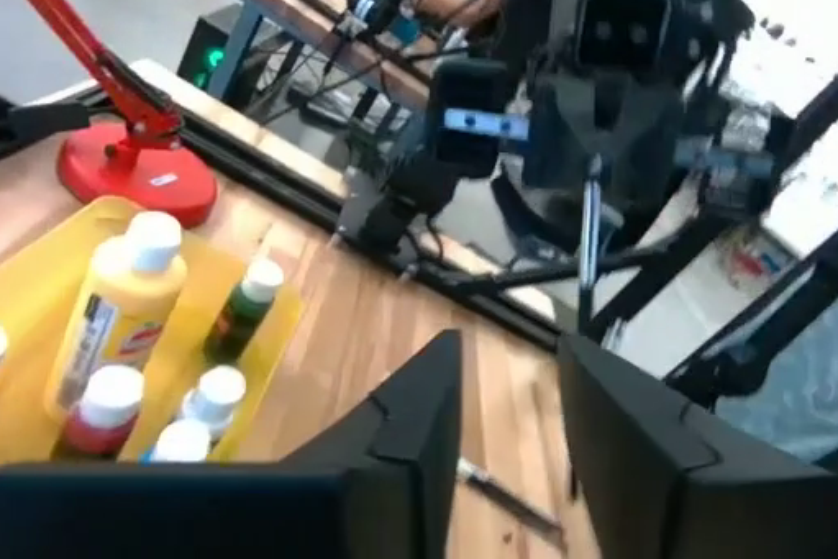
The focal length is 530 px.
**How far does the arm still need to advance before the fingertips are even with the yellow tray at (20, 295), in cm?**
24.5cm

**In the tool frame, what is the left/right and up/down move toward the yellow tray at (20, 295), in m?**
Left 0.321m; down 0.090m

